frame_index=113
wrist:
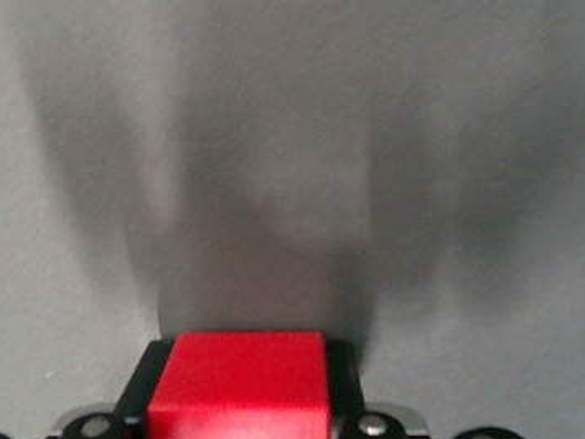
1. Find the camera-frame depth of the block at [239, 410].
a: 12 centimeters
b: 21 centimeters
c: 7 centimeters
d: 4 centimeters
a
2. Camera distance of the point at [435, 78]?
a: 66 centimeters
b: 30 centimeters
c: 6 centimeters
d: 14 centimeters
d
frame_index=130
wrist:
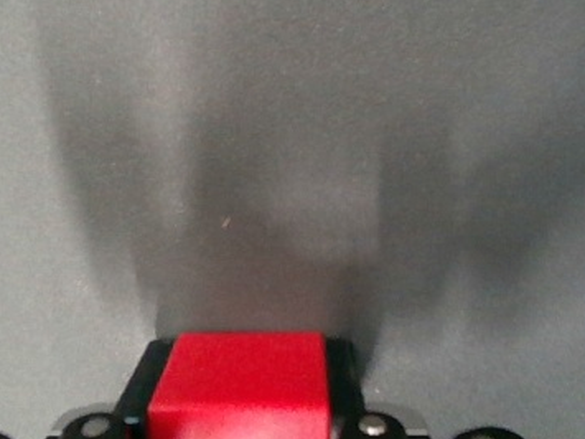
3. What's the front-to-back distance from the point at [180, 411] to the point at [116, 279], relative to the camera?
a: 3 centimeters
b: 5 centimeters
a
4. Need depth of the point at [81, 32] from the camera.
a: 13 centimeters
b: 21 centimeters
a
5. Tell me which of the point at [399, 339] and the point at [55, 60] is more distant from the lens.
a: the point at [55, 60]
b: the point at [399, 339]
b
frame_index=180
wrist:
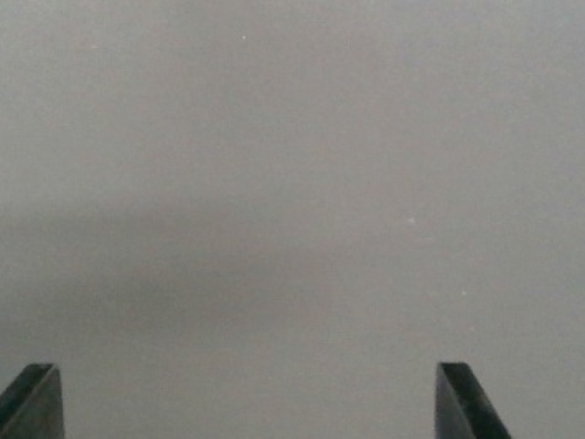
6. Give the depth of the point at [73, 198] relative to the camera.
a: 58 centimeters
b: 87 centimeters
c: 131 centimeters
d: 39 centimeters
a
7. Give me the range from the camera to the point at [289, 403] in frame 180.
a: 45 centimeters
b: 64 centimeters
b
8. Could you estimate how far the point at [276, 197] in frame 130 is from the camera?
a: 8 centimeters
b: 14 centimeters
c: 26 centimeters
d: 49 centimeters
b
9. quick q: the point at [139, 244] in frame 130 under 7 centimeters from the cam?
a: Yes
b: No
b
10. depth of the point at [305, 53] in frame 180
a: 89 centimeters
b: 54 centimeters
b
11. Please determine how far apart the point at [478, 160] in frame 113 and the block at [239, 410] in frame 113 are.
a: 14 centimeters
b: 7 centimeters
b
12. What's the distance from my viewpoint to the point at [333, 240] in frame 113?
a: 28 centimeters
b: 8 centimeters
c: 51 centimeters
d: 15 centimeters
d
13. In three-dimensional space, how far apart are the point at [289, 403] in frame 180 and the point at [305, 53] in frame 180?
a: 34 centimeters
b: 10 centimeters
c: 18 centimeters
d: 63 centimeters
a
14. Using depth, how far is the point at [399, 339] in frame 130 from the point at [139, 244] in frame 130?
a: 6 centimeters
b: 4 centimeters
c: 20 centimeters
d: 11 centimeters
a
